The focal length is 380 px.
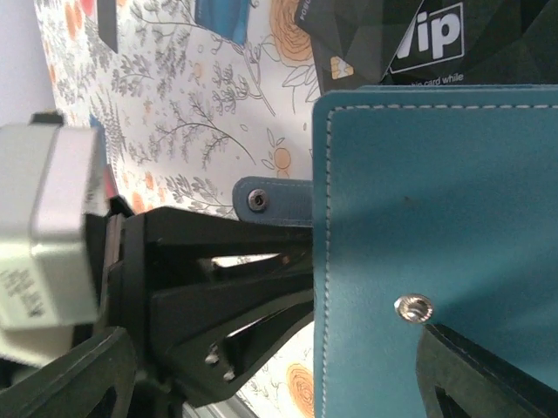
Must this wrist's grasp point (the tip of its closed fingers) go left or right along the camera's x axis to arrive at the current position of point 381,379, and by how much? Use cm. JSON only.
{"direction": "right", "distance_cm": 2.9}

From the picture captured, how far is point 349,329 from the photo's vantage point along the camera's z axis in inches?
4.00

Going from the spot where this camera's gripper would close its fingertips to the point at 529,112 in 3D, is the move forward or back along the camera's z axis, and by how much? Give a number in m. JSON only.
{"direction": "back", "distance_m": 0.019}

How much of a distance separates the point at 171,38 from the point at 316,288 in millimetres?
222

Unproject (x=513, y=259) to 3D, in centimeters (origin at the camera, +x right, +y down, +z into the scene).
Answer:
(5.4, 1.2, 8.7)

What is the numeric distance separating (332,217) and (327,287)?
0.065 feet

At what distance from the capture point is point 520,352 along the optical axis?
95mm

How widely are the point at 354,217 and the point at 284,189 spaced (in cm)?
7.0

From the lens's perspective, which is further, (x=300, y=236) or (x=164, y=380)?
(x=300, y=236)

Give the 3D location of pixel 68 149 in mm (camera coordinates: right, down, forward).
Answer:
(-52, -15, 90)

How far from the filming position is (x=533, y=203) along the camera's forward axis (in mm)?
82

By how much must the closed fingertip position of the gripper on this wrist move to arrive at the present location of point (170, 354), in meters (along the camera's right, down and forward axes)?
(-0.035, 0.012, 0.023)

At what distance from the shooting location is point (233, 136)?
22.0cm

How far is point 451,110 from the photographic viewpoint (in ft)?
0.257

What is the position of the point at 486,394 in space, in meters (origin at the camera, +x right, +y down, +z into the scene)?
(0.037, 0.033, 0.067)

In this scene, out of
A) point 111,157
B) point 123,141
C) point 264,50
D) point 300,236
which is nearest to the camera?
point 300,236

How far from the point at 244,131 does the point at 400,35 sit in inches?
4.14

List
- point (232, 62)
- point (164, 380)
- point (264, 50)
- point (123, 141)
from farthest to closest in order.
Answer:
point (123, 141)
point (232, 62)
point (264, 50)
point (164, 380)

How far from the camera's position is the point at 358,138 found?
0.083 metres

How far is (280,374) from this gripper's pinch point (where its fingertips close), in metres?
0.162

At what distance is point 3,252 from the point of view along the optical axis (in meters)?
0.074

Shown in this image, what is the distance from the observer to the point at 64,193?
3.22 inches

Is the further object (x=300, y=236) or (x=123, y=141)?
(x=123, y=141)

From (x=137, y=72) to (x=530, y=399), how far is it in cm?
33.4

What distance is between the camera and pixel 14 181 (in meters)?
0.081

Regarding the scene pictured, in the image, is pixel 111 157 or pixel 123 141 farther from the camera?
pixel 111 157
